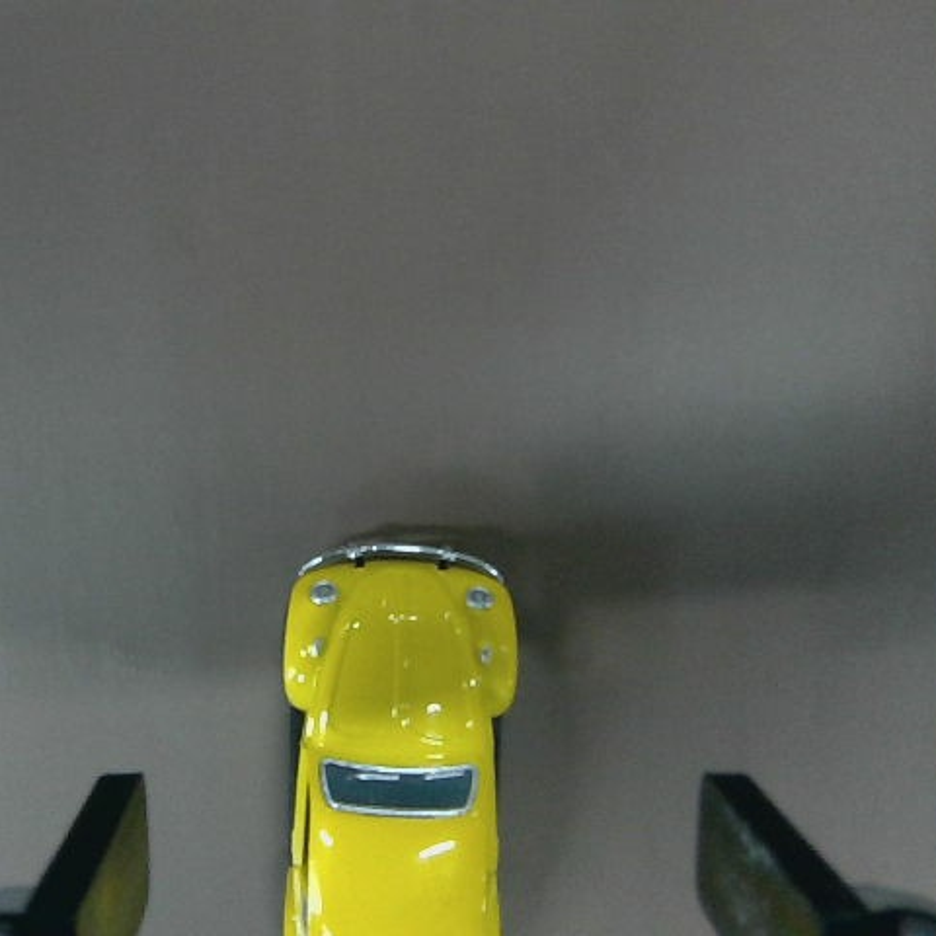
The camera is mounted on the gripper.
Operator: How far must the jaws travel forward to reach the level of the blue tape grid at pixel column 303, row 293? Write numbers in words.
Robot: Forty-two millimetres.
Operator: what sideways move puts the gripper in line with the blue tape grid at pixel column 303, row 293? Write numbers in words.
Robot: Left twenty-two millimetres.
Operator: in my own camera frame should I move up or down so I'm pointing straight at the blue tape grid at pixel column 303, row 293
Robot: Up.
